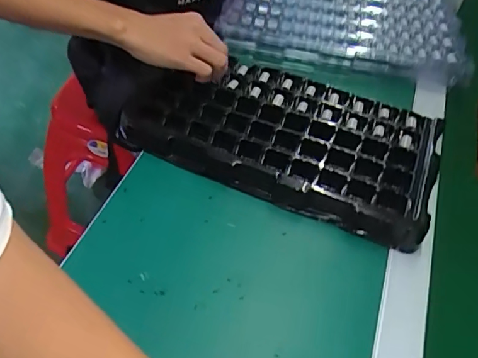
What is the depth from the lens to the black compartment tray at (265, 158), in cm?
59.9
